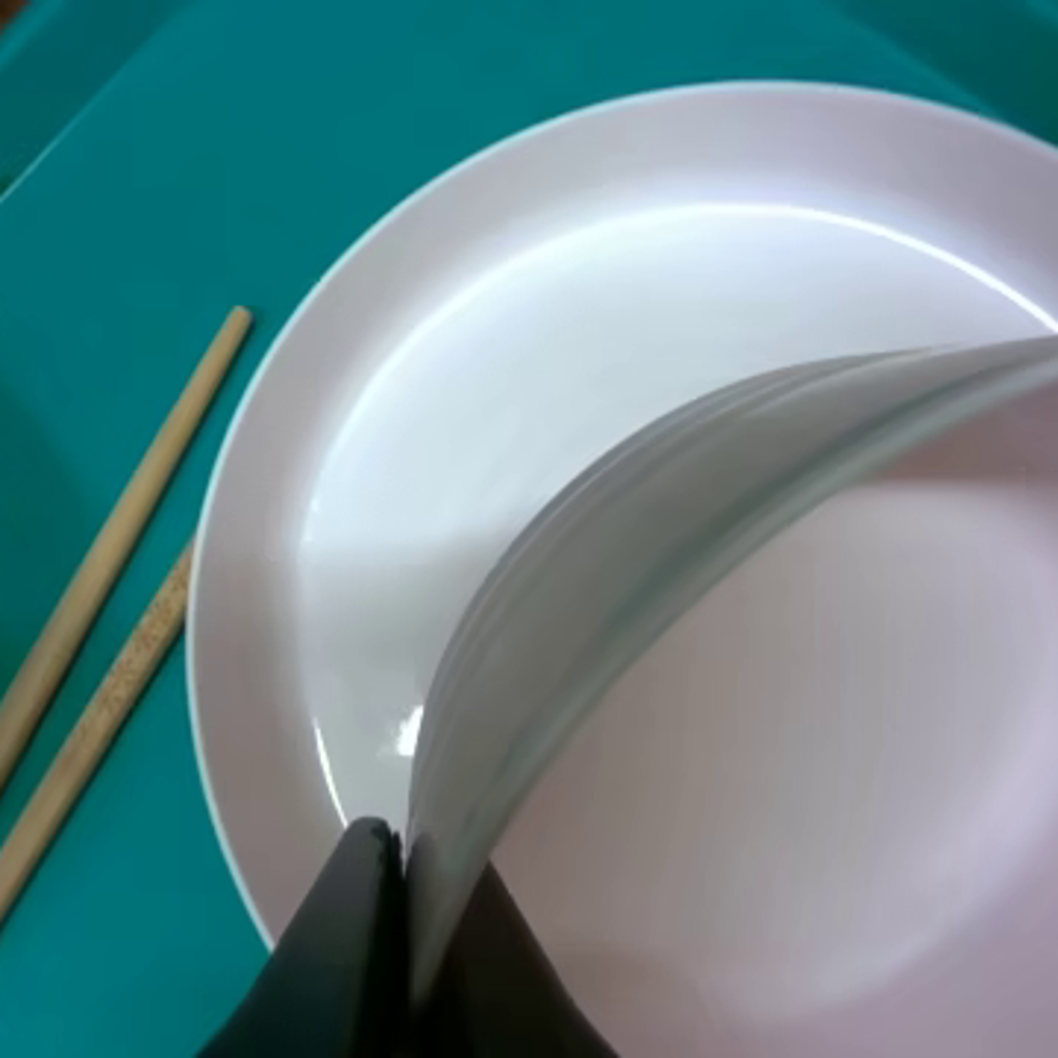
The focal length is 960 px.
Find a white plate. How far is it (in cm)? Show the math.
Position in the image: (718, 233)
Opposite edges: (189, 663), (1020, 135)
Size in the image = sqrt((1020 - 189)**2 + (663 - 135)**2) = 985 px
Actual size ~ 16.6 cm
Depth = focal length * actual size / size in the image = 960 * 16.6 / 985 = 16.2 cm
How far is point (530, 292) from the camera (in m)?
0.175
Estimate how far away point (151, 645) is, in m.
0.178
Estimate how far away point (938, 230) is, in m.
0.167
